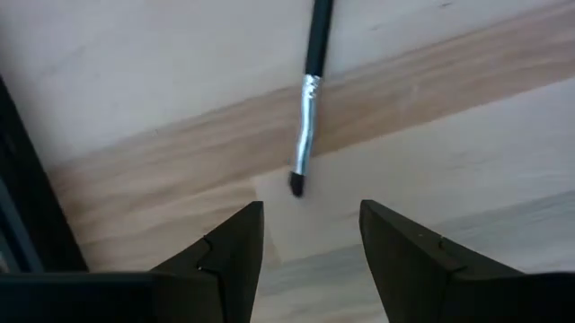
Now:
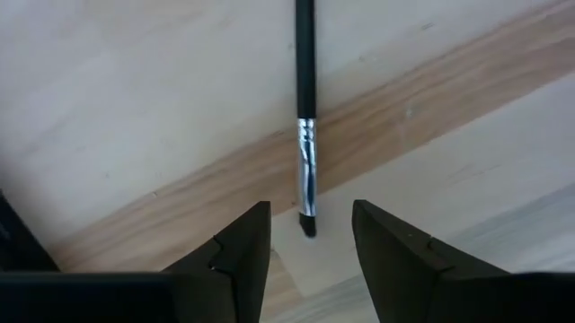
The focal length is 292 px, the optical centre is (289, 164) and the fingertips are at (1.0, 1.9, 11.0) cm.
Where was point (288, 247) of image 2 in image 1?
[274, 205]
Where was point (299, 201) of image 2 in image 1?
[292, 159]
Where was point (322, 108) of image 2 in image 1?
[329, 70]
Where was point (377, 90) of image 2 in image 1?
[387, 61]
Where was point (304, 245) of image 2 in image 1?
[289, 205]
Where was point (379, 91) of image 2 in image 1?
[389, 63]
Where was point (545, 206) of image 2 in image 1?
[541, 209]
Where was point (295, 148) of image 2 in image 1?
[297, 105]
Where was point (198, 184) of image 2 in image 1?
[199, 128]
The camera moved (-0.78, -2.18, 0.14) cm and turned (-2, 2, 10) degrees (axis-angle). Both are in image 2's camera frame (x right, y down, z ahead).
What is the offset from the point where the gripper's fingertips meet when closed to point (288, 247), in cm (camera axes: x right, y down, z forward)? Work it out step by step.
Same point in image 1: (274, 205)
Lens distortion: small
With the camera's turn undone = (274, 205) rotated by (2, -2, -10) degrees = (270, 198)
Disparity in y = 198 - 247 = -49 px
Pixels from centre = 198 - 164 = 34 px
Depth = (focal length · move down - pixels from centre · move ahead) / disparity = (292 · (-2.18) - 34 · 0.14) / (-49) = (-636.56 - 4.76) / (-49) = -641.32 / (-49) = 13.1 cm
Right of the camera = (x - centre x) · depth / focal length = (288 - 289) · 13.1 / 292 = 0.0 cm
Down from the camera = (y - centre y) · depth / focal length = (247 - 164) · 13.1 / 292 = 3.7 cm
Offset = (right, down, depth) - fingertips = (0.0, 3.7, 13.1) - (1.0, 1.9, 11.0) = (-1.0, 1.8, 2.1) cm
Would closing now pinch that exact spot? no
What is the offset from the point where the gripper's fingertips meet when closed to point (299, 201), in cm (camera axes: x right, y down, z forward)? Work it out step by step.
Same point in image 1: (292, 159)
Lens distortion: small
With the camera's turn undone = (292, 159) rotated by (2, -2, -10) degrees = (280, 149)
Disparity in y = 149 - 201 = -52 px
Pixels from centre = 149 - 164 = -15 px
Depth = (focal length · move down - pixels from centre · move ahead) / disparity = (292 · (-2.18) - (-15) · 0.14) / (-52) = (-636.56 - (-2.1)) / (-52) = -634.46 / (-52) = 12.2 cm
Right of the camera = (x - centre x) · depth / focal length = (299 - 289) · 12.2 / 292 = 0.4 cm
Down from the camera = (y - centre y) · depth / focal length = (201 - 164) · 12.2 / 292 = 1.5 cm
Offset = (right, down, depth) - fingertips = (0.4, 1.5, 12.2) - (1.0, 1.9, 11.0) = (-0.6, -0.4, 1.2) cm
Would closing now pinch that exact spot? maybe
